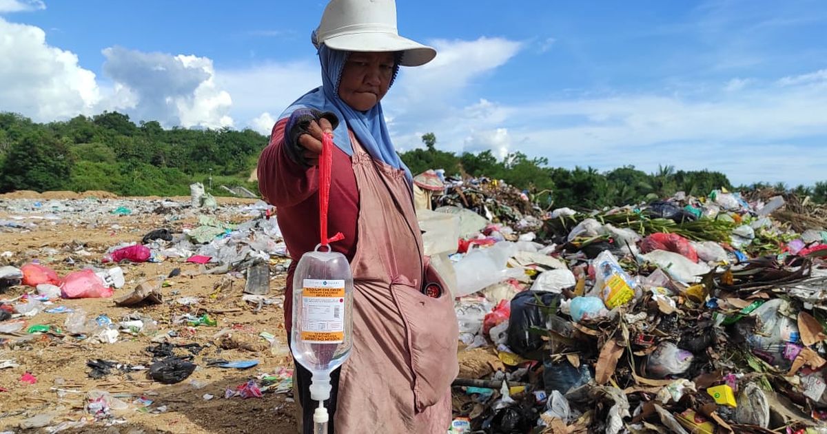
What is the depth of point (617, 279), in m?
3.113
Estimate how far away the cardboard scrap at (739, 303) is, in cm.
274.4
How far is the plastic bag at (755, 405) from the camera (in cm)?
226.8
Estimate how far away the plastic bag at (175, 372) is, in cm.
321.9
